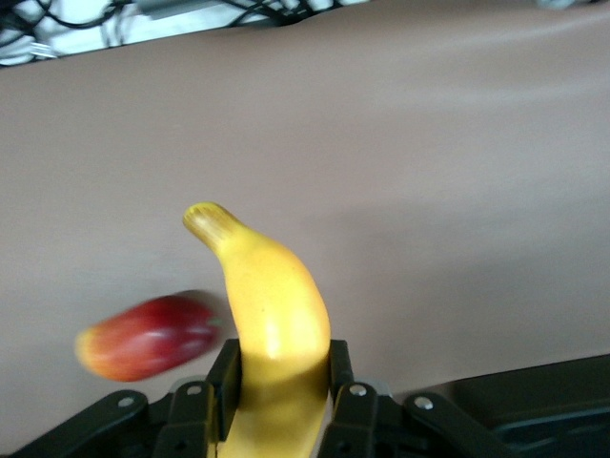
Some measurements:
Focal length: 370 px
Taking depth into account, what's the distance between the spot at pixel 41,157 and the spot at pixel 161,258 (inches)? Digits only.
6.2
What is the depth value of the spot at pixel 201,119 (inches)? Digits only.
14.3
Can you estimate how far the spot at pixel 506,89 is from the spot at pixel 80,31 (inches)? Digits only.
16.9
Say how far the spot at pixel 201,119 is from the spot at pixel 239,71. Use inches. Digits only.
2.4
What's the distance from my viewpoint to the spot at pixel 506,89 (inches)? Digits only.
14.3
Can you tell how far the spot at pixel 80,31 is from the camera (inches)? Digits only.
14.5
